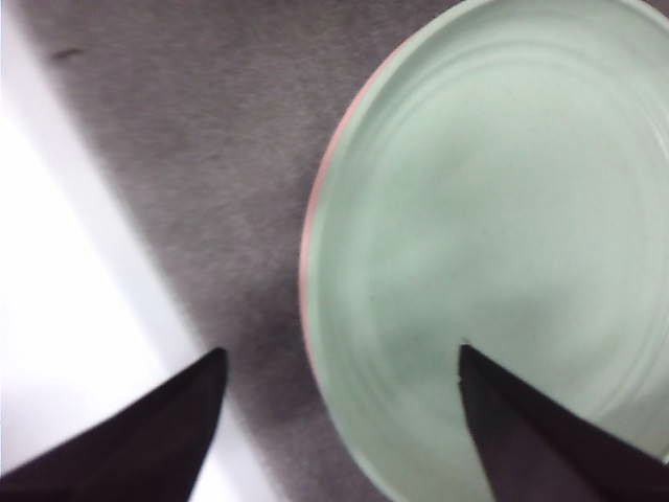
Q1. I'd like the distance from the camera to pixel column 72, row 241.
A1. 16.9 cm

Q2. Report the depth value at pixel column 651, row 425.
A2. 21.2 cm

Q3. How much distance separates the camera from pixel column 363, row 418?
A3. 17.7 cm

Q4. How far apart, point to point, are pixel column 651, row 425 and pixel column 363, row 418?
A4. 13.7 cm

